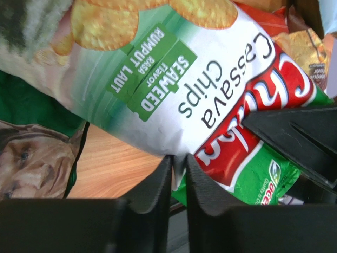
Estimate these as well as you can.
**The dark green bag at (10, 158), left of the hand or right of it?
(A) right
(B) left**
B

